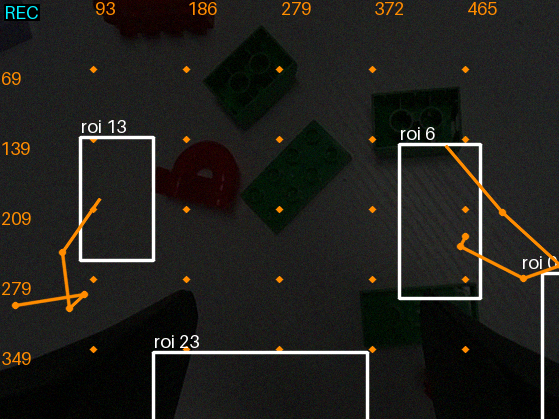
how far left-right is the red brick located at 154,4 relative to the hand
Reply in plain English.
From here, 9.5 centimetres to the left.
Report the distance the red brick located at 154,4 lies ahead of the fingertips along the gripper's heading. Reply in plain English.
About 19.9 centimetres along the axis.
